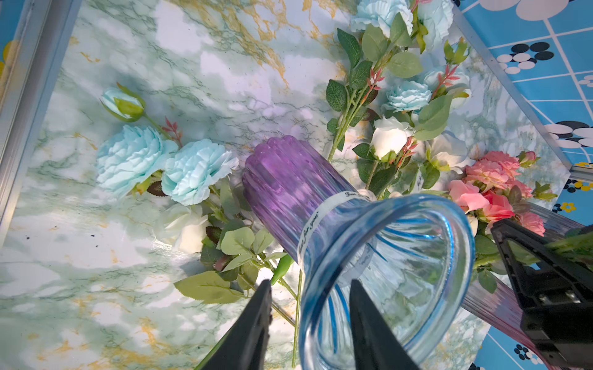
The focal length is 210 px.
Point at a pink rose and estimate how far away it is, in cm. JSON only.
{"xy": [486, 171], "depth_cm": 41.5}
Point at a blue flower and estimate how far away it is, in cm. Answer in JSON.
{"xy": [202, 162], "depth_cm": 20.3}
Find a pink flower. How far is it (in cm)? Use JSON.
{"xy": [464, 193], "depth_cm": 40.6}
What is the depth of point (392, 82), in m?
0.327
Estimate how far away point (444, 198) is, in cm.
10.2
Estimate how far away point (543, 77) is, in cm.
43.2
